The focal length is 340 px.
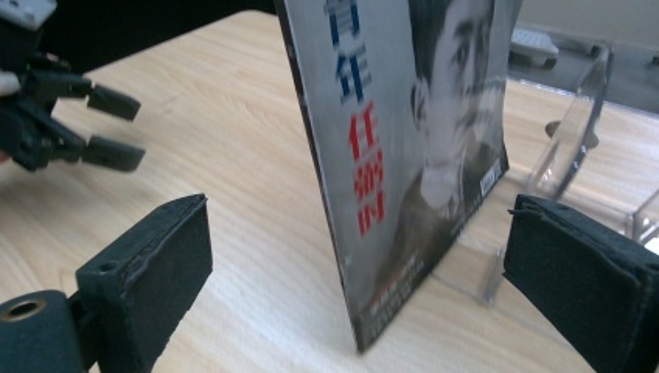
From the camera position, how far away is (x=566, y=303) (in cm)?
7.2

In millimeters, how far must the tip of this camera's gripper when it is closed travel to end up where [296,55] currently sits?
51

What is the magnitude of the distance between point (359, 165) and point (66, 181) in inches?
12.05

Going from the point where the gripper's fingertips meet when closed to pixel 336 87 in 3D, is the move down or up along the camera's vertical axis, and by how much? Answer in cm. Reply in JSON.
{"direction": "up", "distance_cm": 3.7}

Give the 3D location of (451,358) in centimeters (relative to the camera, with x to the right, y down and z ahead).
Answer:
(7.2, 10.1, 19.7)

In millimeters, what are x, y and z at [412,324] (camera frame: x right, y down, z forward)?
(53, 86, 211)

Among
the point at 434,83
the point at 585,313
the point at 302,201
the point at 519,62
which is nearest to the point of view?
the point at 585,313

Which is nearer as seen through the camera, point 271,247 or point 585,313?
point 585,313

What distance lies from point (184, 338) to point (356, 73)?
0.612 feet

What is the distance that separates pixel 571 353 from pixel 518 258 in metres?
0.167

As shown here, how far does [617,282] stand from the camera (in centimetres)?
6.0

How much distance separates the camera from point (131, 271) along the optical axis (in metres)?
0.060

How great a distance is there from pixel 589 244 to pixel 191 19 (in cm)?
184.1

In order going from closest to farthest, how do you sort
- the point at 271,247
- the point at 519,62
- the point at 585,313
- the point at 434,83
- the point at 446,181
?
the point at 585,313, the point at 434,83, the point at 446,181, the point at 271,247, the point at 519,62

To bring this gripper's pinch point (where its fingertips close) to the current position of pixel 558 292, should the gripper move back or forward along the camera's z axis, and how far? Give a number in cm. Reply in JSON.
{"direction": "back", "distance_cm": 3.8}

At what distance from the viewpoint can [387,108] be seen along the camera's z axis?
0.429ft

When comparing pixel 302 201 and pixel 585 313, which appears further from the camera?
pixel 302 201

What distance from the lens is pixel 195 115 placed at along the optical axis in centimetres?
37.6

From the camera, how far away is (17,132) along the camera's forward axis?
0.747 ft

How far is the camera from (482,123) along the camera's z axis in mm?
234

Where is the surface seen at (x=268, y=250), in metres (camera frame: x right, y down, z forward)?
(-0.045, 0.048, 0.250)

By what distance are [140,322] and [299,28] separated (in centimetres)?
7.5

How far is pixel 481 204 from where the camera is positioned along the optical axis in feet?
0.909

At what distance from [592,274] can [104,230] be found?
30.1 centimetres

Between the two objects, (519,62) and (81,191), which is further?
(519,62)

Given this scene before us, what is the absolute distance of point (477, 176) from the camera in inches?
10.12

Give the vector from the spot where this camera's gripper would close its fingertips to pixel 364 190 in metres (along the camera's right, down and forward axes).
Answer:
(0.005, -0.005, 0.023)
